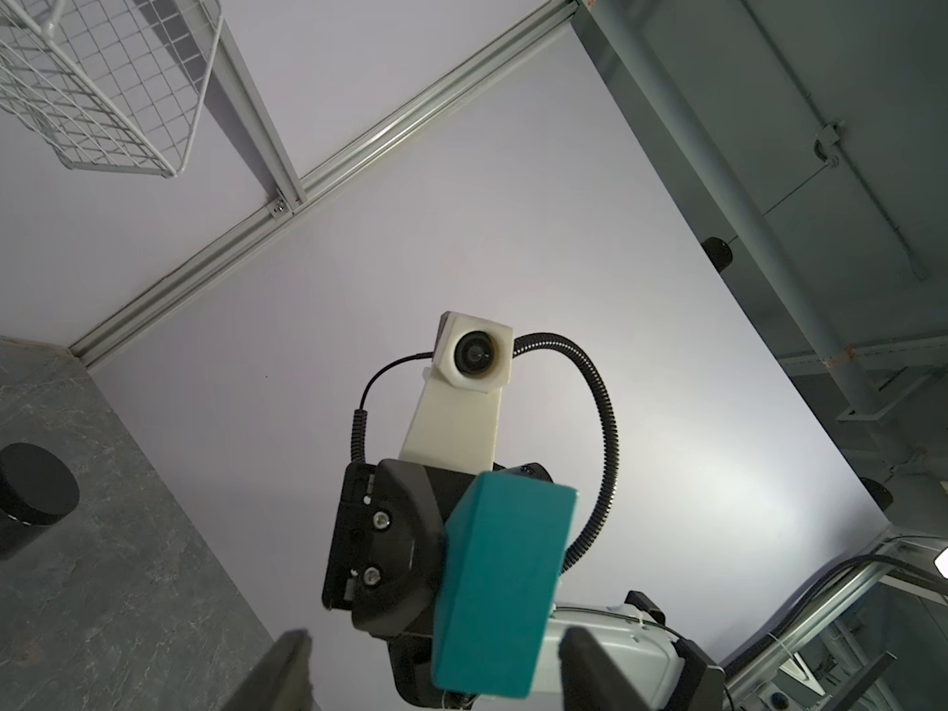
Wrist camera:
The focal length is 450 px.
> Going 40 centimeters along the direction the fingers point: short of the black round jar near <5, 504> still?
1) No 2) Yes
1)
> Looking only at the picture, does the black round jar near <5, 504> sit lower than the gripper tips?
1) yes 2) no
2)
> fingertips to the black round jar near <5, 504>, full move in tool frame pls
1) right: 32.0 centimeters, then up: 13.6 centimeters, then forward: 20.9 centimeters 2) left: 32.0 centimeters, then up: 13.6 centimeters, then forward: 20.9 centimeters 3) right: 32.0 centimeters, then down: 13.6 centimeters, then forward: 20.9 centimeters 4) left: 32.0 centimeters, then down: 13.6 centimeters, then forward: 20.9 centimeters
4)
